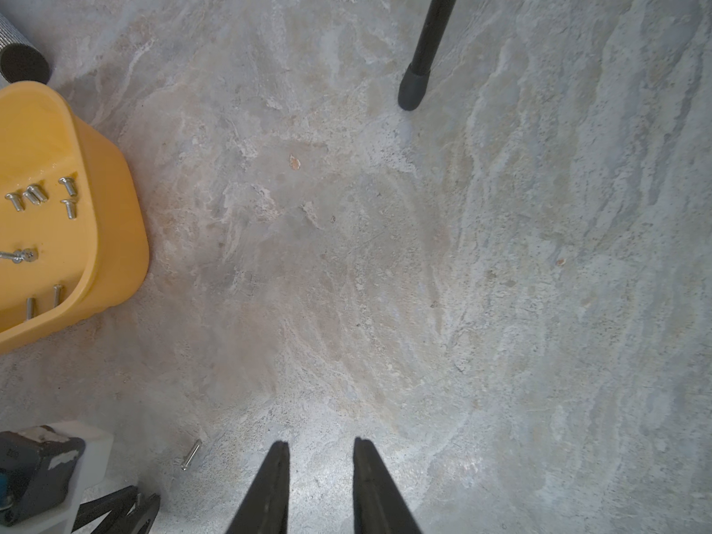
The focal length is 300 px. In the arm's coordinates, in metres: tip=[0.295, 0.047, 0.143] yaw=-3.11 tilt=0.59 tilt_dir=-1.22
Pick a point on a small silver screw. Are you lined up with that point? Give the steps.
Small silver screw: pixel (32, 188)
Spot straight below the gripper: (360, 372)
Offset right in the picture ≈ -0.305 m
Offset up in the picture ≈ 0.151 m
Picture right, in the arm's axes = (cos(yaw), sin(yaw)) = (cos(-3.11), sin(-3.11)) = (-1.000, -0.032)
Picture up, in the arm's axes = (-sin(yaw), cos(yaw)) = (0.032, -1.000)
Move = offset right * picture right + offset up * picture up = -0.305 * (-1.000, -0.032) + 0.151 * (0.032, -1.000) = (0.310, -0.141) m
Target = tip + move = (0.295, 0.047) + (0.310, -0.141) = (0.605, -0.094) m
Length of the move = sqrt(0.310^2 + (-0.141)^2) = 0.341 m
Lined up (within 0.02 m)? 0.341 >= 0.02, so no
